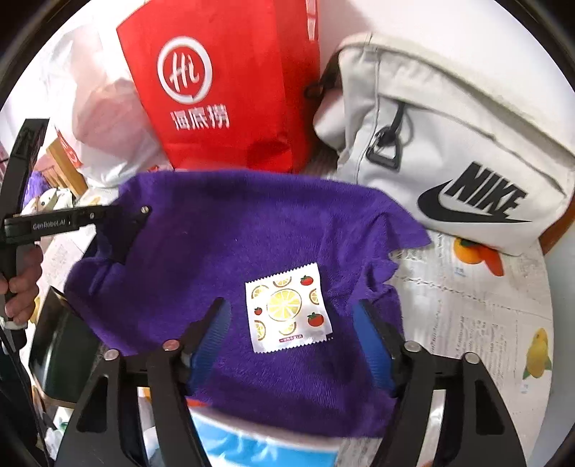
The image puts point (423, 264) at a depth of 0.190 metres.
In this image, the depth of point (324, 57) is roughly 0.202 metres.
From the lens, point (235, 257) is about 0.205 metres away.
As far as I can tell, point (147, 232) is 0.233 metres from the camera.
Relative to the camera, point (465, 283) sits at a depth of 0.172 metres.
